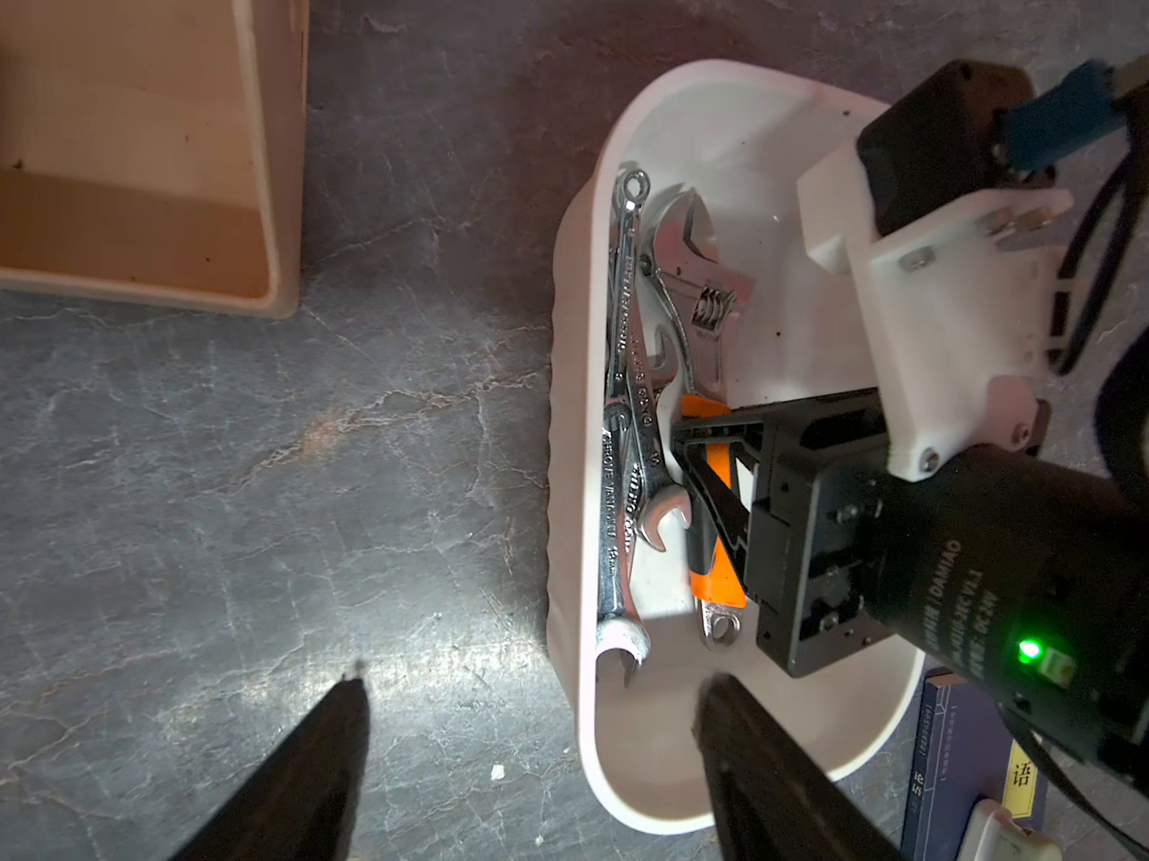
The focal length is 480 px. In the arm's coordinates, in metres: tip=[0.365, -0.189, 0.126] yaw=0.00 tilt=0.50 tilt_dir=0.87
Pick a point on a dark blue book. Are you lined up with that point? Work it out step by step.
Dark blue book: at (946, 753)
Going straight down, the gripper lands at: (443, 531)
Gap right in the image ≈ 0.325 m
Gap up in the image ≈ -0.172 m
Image right, in the arm's axes = (cos(yaw), sin(yaw)) = (cos(0.00), sin(0.00)) = (1.000, 0.000)
Image up, in the arm's axes = (-sin(yaw), cos(yaw)) = (0.000, 1.000)
Move = gap right × image right + gap up × image up = 0.325 × (1.000, 0.000) + (-0.172) × (0.000, 1.000) = (0.325, -0.172) m
Target = tip + move = (0.365, -0.189) + (0.325, -0.172) = (0.690, -0.361) m
Length of the move = √(0.325² + (-0.172)²) = 0.368 m
Lined up (within 0.02 m)? 0.368 ≥ 0.02, so no
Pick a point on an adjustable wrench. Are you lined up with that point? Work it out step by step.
Adjustable wrench: at (700, 298)
Going straight down, the gripper lands at: (443, 531)
Gap right in the image ≈ 0.122 m
Gap up in the image ≈ 0.094 m
Image right, in the arm's axes = (cos(yaw), sin(yaw)) = (cos(0.00), sin(0.00)) = (1.000, 0.000)
Image up, in the arm's axes = (-sin(yaw), cos(yaw)) = (0.000, 1.000)
Move = gap right × image right + gap up × image up = 0.122 × (1.000, 0.000) + 0.094 × (0.000, 1.000) = (0.122, 0.094) m
Target = tip + move = (0.365, -0.189) + (0.122, 0.094) = (0.487, -0.095) m
Length of the move = √(0.122² + 0.094²) = 0.154 m
Lined up (within 0.02 m)? 0.154 ≥ 0.02, so no
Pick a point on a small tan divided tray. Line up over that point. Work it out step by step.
Small tan divided tray: at (75, 148)
Going straight down, the gripper lands at: (443, 531)
Gap right in the image ≈ -0.109 m
Gap up in the image ≈ 0.125 m
Image right, in the arm's axes = (cos(yaw), sin(yaw)) = (cos(0.00), sin(0.00)) = (1.000, 0.000)
Image up, in the arm's axes = (-sin(yaw), cos(yaw)) = (0.000, 1.000)
Move = gap right × image right + gap up × image up = -0.109 × (1.000, 0.000) + 0.125 × (0.000, 1.000) = (-0.109, 0.125) m
Target = tip + move = (0.365, -0.189) + (-0.109, 0.125) = (0.256, -0.064) m
Length of the move = √((-0.109)² + 0.125²) = 0.166 m
Lined up before the move (within 0.02 m)? 0.166 ≥ 0.02, so no
